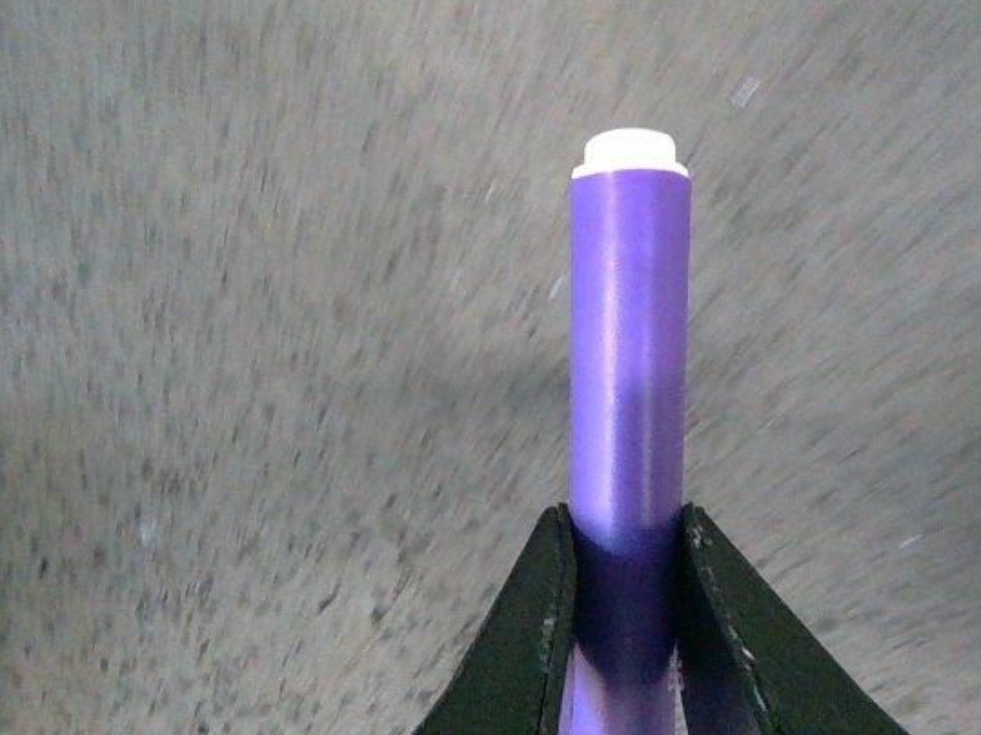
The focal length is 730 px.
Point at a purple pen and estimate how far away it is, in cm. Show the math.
Pixel: (630, 184)
Opposite edges: (571, 469), (682, 472)
Apparent span = √((682 - 571)² + (472 - 469)²) = 111 px
True span ≈ 1.4 cm
Depth = focal length · true span / apparent span = 730 · 1.4 / 111 = 9.2 cm
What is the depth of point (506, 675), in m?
0.068
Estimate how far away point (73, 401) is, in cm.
18.5
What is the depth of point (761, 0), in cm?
25.2
